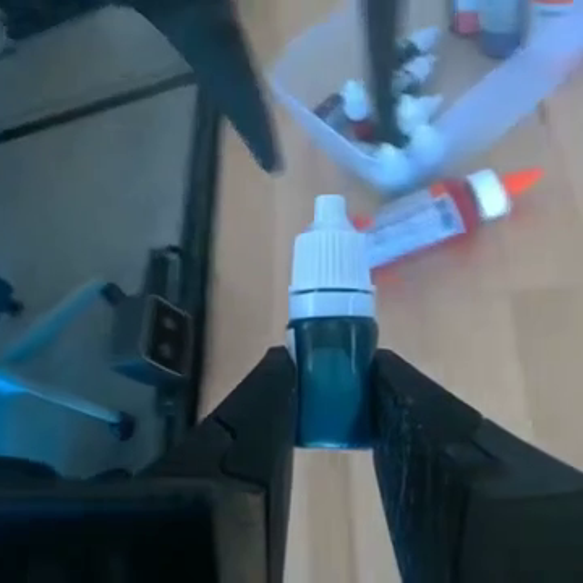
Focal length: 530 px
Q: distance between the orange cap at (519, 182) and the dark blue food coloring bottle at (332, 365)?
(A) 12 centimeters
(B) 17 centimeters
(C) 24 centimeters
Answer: C
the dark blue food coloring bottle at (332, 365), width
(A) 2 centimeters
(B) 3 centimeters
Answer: A
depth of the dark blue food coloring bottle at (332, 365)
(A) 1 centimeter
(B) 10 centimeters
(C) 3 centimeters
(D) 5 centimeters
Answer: B
